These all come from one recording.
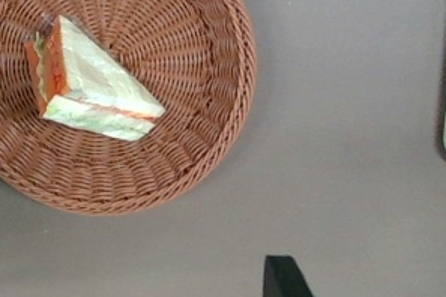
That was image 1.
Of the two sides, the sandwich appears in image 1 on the left.
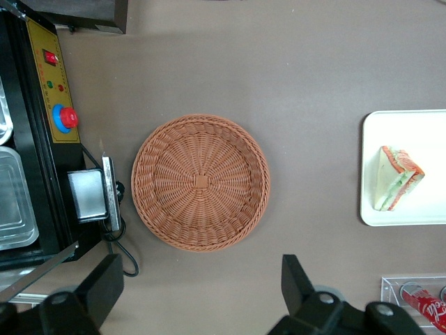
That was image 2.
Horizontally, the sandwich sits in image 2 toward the right.
